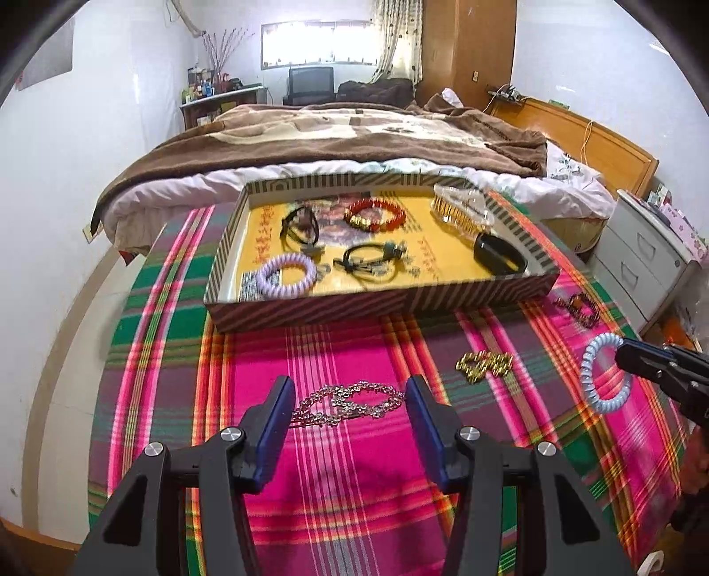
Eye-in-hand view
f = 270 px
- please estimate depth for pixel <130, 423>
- Estimated at 0.138 metres.
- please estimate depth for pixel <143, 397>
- Estimated at 0.154 metres.
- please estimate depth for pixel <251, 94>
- Estimated at 1.742 metres.
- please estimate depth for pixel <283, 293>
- Estimated at 0.218 metres.
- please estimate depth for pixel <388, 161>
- Estimated at 0.633 metres.
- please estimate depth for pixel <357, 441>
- Estimated at 0.150 metres.
